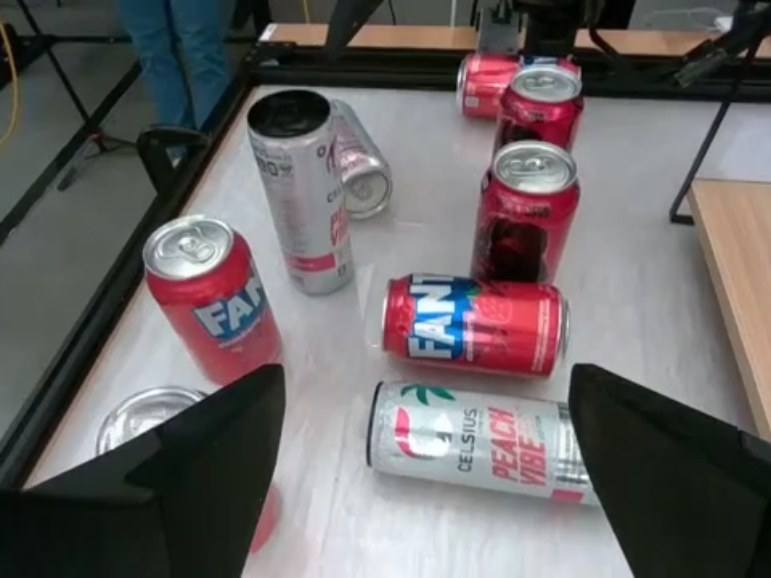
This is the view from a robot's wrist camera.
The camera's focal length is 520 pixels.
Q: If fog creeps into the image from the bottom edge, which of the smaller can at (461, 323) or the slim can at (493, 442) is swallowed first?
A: the slim can
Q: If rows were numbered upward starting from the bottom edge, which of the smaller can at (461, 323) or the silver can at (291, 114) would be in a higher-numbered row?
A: the silver can
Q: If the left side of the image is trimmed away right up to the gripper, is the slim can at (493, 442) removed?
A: no
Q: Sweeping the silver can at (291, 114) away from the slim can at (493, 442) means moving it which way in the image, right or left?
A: left
